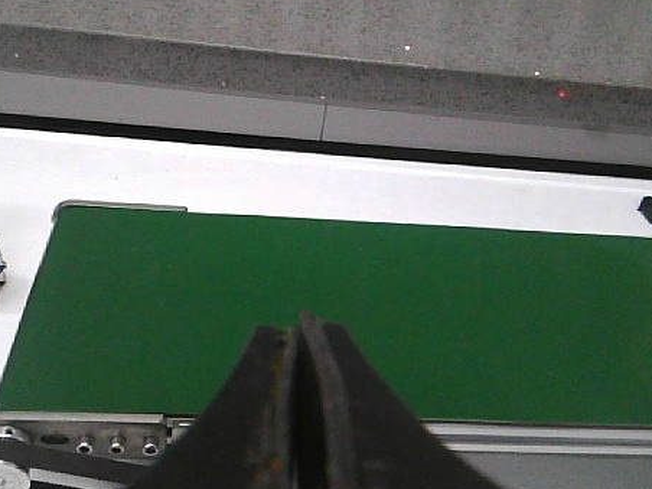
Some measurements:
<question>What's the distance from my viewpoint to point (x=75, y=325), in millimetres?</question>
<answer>354 millimetres</answer>
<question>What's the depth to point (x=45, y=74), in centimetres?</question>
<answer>57.3 centimetres</answer>
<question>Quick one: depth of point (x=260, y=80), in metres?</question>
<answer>0.583 metres</answer>
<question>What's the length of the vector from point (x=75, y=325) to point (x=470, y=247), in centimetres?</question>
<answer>23.9 centimetres</answer>
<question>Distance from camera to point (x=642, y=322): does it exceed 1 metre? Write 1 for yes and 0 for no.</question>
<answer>0</answer>
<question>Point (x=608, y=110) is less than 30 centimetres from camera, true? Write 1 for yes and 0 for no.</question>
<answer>0</answer>
